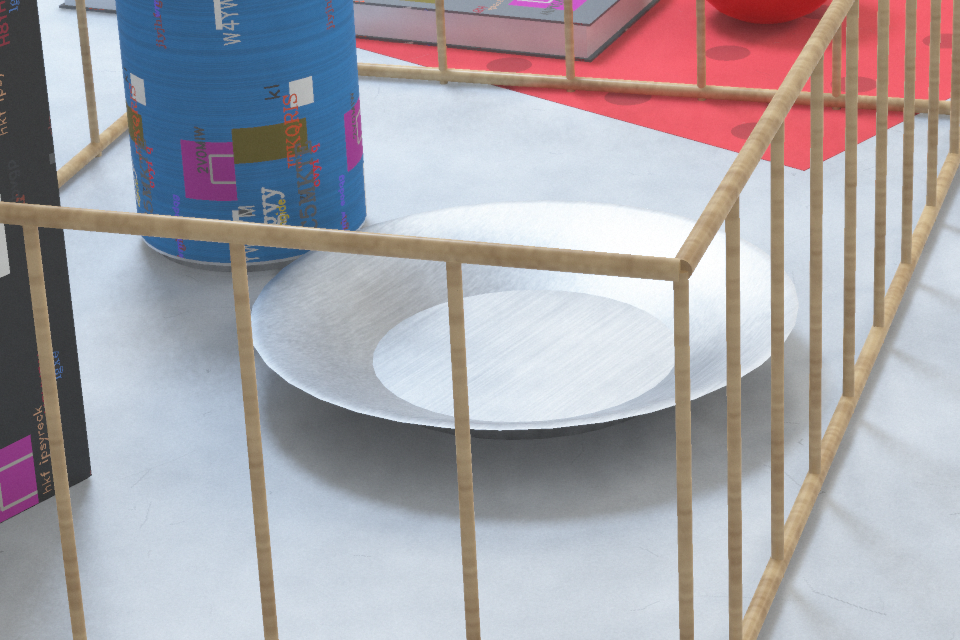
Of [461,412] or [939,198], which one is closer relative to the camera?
[461,412]

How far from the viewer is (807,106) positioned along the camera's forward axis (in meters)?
1.003

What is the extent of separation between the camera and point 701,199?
3.051 feet

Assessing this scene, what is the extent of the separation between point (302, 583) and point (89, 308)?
7.46 inches

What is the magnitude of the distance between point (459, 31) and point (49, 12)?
0.583 ft

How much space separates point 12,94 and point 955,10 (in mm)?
345

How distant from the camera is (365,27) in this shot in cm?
108.9

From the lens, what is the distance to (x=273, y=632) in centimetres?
64.3

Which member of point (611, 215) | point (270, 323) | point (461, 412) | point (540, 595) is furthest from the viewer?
point (611, 215)

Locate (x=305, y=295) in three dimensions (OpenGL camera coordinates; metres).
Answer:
(-0.051, 0.007, -0.836)

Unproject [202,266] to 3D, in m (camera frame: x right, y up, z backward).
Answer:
(-0.087, 0.017, -0.892)

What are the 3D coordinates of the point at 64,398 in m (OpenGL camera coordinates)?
(-0.111, -0.021, -0.755)

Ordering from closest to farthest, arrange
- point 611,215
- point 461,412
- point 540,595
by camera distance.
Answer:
1. point 461,412
2. point 540,595
3. point 611,215

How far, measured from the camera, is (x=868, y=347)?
810mm

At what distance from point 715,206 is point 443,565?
0.523ft

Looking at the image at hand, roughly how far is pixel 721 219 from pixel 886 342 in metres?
0.240

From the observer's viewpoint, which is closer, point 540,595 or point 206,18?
point 540,595

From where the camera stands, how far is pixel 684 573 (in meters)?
0.603

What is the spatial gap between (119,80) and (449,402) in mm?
316

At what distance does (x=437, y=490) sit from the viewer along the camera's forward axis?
0.755 meters

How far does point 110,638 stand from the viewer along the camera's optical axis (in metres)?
0.693

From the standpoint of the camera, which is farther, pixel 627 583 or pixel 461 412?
pixel 627 583

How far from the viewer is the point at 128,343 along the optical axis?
848 mm
